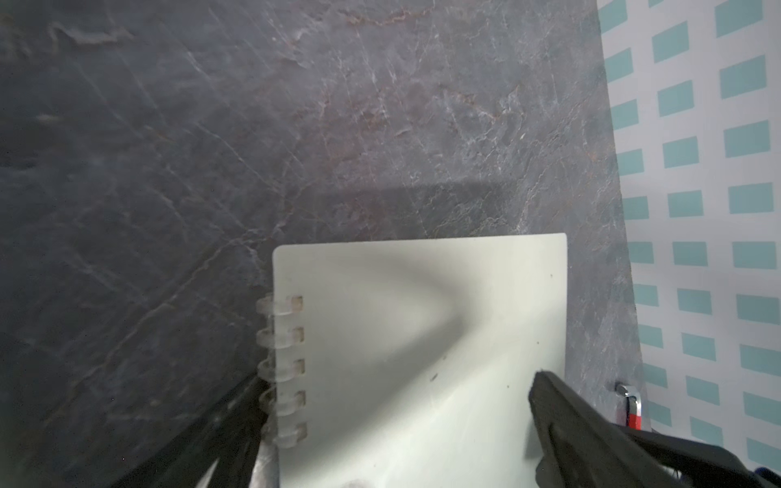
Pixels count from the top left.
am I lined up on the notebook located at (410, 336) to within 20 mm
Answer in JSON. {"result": true}
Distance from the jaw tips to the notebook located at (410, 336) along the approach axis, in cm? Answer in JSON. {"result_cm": 2}
